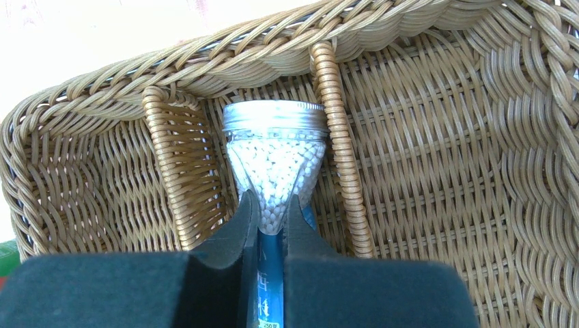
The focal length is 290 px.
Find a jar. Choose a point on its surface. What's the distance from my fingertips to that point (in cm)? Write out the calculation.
Where the fingertips would meet: at (275, 200), depth ≈ 14.9 cm
Jar: at (274, 129), depth ≈ 13.7 cm
Ahead = object depth - fingertip depth = 13.7 - 14.9 = -1.2 cm
Right of the fingertips ≈ 0.0 cm
Down from the fingertips ≈ -3.5 cm
Straight-line distance = √(ahead² + right² + down²) = √((-1.2)² + 0.0² + (-3.5)²) = 3.7 cm
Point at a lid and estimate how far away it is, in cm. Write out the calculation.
Position in the image: (256, 114)
Edges: (275, 100), (275, 127)
Size in pixels = 127 - 100 = 27 px
True size ≈ 1.2 cm
Depth = focal length · true size / size in pixels = 290 · 1.2 / 27 = 12.9 cm
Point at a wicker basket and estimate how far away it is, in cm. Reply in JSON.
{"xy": [441, 78], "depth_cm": 17.1}
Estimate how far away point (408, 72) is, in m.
0.173
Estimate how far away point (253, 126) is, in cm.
13.8
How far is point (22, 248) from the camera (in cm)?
17.1
